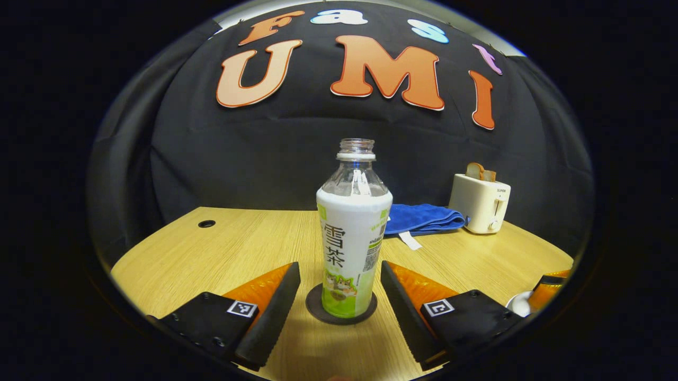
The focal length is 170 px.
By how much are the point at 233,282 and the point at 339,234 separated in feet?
0.664

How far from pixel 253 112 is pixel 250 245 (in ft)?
1.257

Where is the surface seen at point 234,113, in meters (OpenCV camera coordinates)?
(-0.296, -0.263, 0.368)

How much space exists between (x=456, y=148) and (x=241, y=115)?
66.4cm

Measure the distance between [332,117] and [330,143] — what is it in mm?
80

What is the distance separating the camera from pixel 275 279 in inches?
4.36

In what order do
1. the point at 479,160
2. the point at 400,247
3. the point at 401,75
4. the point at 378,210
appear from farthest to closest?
1. the point at 479,160
2. the point at 401,75
3. the point at 400,247
4. the point at 378,210

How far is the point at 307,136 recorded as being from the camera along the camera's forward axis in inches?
15.99

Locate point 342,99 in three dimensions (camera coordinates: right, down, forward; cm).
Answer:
(1.2, -27.6, 37.2)

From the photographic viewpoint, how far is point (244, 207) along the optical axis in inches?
18.55

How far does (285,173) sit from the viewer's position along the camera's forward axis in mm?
440

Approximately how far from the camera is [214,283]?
0.160 metres

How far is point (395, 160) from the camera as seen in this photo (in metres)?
0.441

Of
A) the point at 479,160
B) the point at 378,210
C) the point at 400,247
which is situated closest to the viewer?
the point at 378,210

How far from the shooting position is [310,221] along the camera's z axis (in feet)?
1.325

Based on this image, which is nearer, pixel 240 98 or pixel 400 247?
pixel 400 247

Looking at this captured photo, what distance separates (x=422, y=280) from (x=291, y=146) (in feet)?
1.386

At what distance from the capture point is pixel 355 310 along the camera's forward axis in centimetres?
12.6

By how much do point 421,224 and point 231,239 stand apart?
0.412m

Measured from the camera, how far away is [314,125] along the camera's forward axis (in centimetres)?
39.7

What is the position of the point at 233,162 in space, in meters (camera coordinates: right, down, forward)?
(-0.304, -0.103, 0.417)

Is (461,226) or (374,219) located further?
(461,226)
